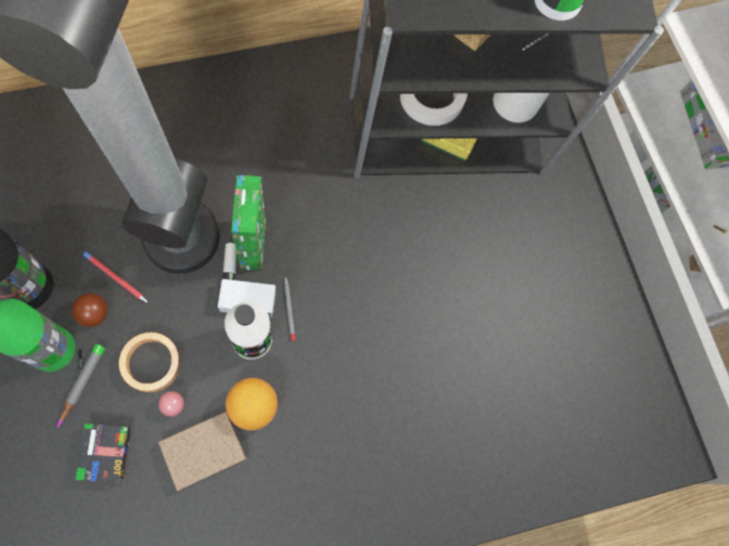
> Does the camera see the bottle @ (x=20, y=332) at a greater distance than the ball @ (x=170, y=403)?
No.
> Is the box @ (x=202, y=451) in excess of 20 inches from the lens?
Yes.
> Please compare the point at (x=264, y=302) and the point at (x=143, y=144) and say which is nearer to the camera.
The point at (x=143, y=144).
> So how far is the box @ (x=202, y=451) from the bottle @ (x=20, y=332)?
13.2 inches.
> Taking 90 inches as the threshold, is the point at (x=574, y=263) beyond it from the camera?
No.
